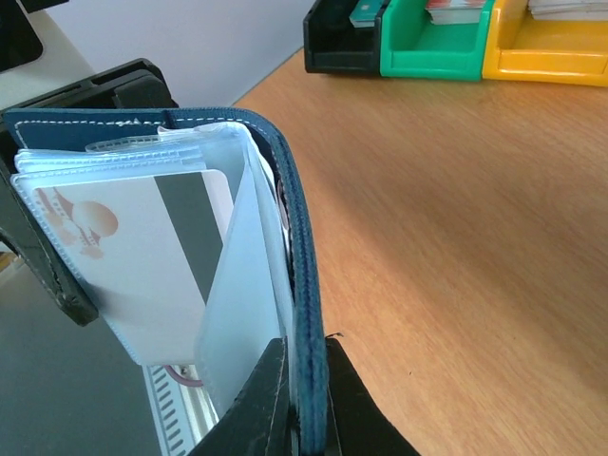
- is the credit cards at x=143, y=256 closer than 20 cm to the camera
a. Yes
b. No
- a
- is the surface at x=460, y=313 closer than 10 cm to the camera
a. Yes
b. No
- b
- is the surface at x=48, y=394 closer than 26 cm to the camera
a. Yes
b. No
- b
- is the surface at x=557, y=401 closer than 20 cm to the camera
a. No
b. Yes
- a
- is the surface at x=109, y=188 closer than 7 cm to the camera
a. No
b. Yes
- a
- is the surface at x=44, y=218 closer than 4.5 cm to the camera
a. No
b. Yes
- a
